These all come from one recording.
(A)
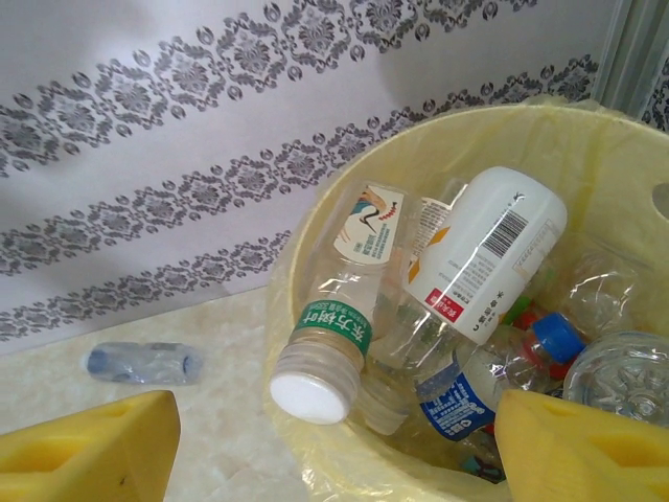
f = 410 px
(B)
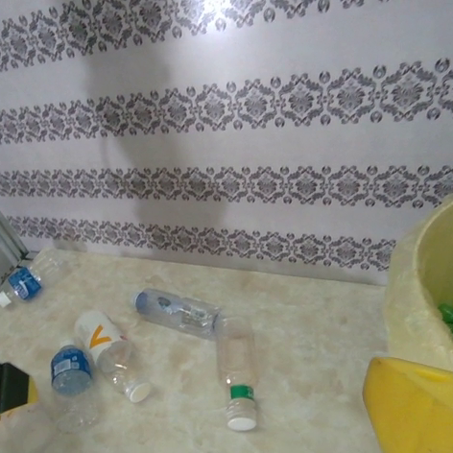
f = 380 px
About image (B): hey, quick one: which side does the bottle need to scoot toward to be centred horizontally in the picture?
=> right
